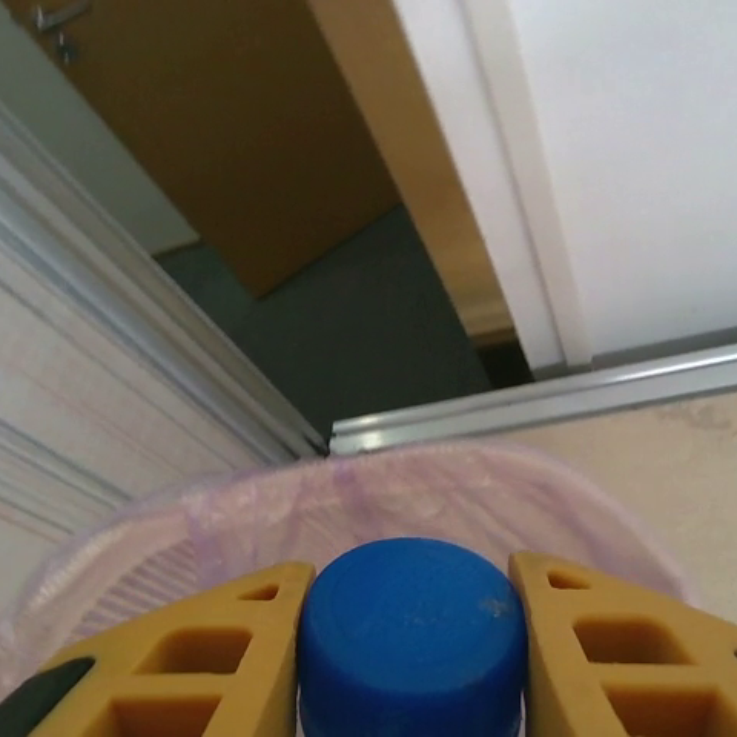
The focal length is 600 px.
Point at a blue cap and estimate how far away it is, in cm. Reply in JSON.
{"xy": [413, 644], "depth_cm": 6.7}
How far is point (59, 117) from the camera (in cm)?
190.5
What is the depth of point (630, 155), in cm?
43.5
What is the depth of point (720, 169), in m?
0.44
